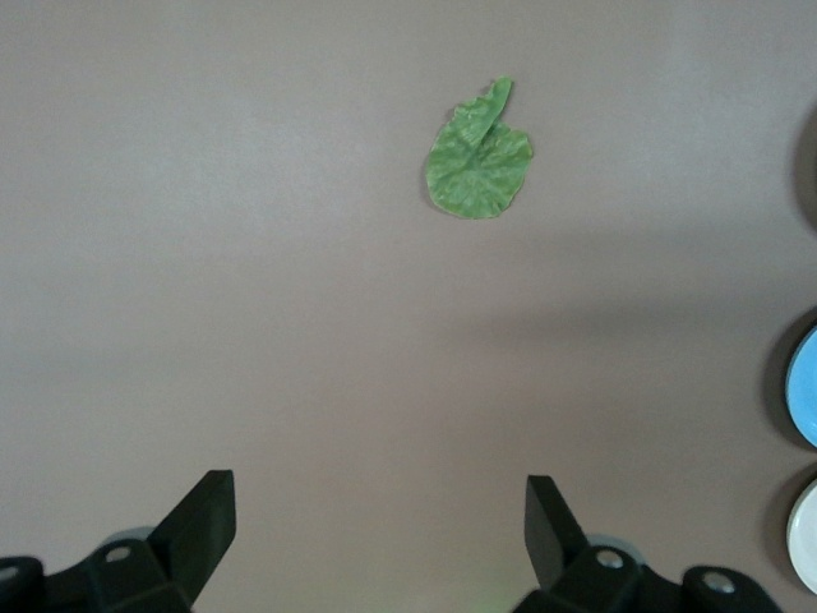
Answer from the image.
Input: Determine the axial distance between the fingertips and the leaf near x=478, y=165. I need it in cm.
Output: I'd say 38.2 centimetres.
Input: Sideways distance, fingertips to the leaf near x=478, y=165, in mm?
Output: That's 80 millimetres right.
